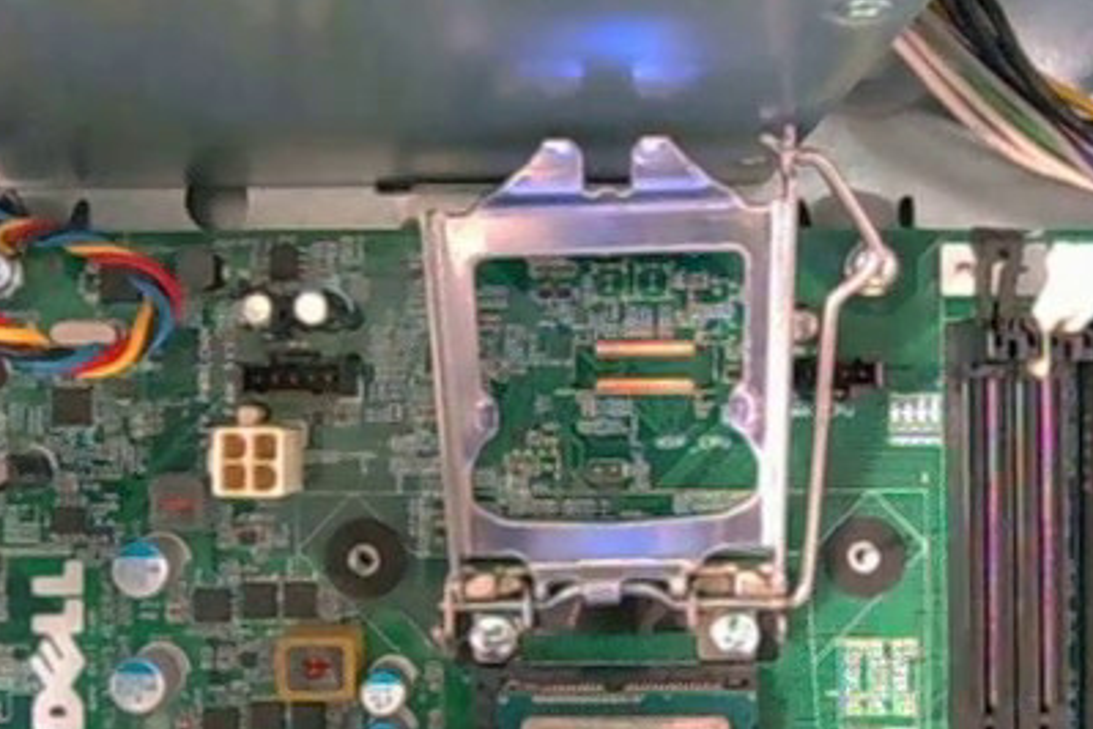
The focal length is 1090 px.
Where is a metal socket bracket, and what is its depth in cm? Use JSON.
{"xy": [541, 217], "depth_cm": 14.1}
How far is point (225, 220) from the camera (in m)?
0.174
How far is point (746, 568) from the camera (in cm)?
16.1
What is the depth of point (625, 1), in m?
0.096
